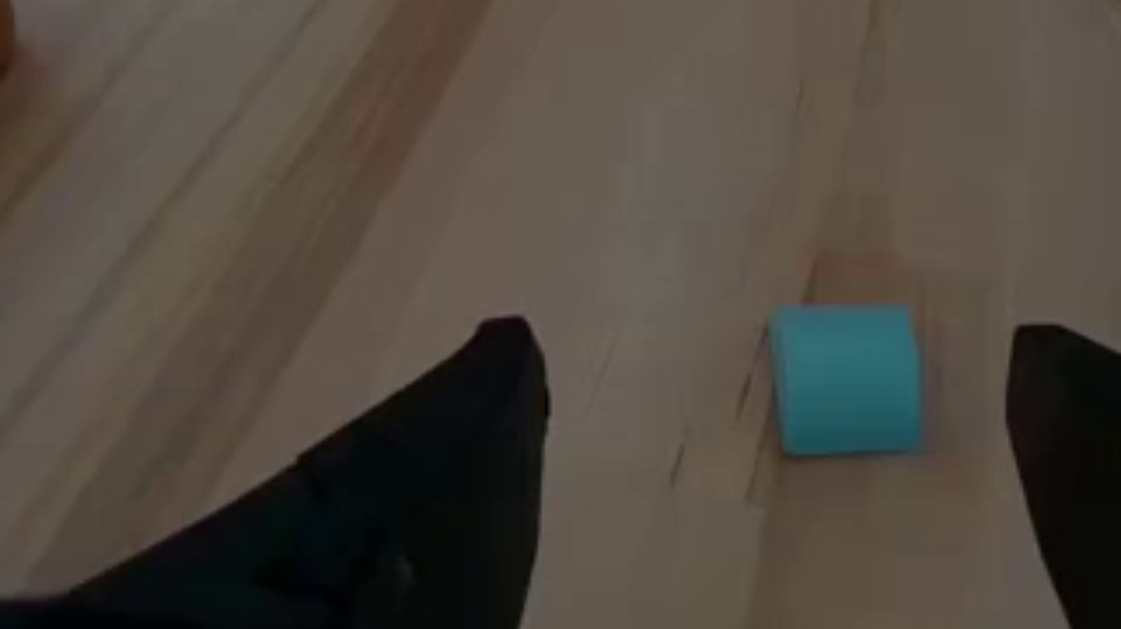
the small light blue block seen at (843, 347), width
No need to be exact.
3 centimetres
